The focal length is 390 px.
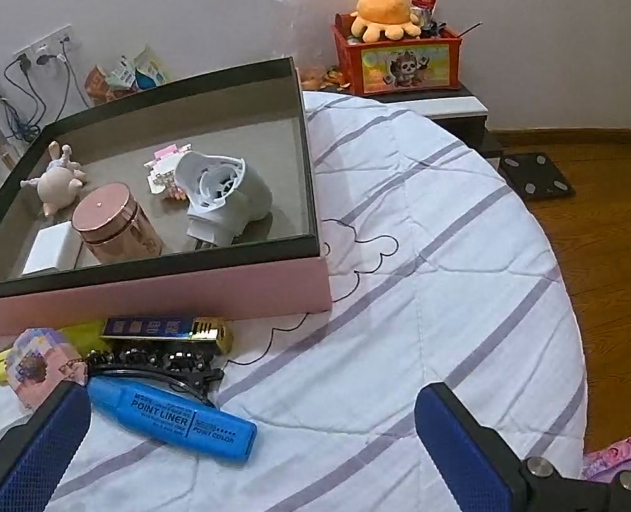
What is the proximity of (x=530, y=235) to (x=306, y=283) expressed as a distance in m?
0.163

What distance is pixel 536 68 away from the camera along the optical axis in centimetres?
119.1

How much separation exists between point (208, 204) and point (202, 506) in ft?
0.585

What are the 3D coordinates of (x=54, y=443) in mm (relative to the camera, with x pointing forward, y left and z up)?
(72, 63, -47)

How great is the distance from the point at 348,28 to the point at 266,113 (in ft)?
2.644

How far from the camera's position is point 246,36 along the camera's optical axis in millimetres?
1033

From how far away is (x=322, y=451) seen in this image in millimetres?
168

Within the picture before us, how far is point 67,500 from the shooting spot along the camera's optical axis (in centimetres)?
15.1

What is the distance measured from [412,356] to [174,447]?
133mm

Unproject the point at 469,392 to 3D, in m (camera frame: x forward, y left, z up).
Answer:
(0.178, -0.080, -0.067)

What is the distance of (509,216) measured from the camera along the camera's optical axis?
0.827 ft

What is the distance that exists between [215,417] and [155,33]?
3.868ft

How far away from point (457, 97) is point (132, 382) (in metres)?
1.064

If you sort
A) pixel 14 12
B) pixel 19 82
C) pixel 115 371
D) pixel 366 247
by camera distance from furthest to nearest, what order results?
pixel 19 82, pixel 14 12, pixel 366 247, pixel 115 371

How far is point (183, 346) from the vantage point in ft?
0.664

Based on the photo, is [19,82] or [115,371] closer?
[115,371]

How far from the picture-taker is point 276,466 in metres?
0.165

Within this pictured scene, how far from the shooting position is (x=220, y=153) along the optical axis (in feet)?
1.099

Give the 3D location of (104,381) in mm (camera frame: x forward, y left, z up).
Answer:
(190, 118, -72)

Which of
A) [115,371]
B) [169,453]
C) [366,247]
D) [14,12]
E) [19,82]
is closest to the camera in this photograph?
[169,453]

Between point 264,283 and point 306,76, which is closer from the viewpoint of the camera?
point 264,283

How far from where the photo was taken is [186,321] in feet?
0.679

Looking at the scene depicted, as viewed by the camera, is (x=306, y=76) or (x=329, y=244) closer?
(x=329, y=244)
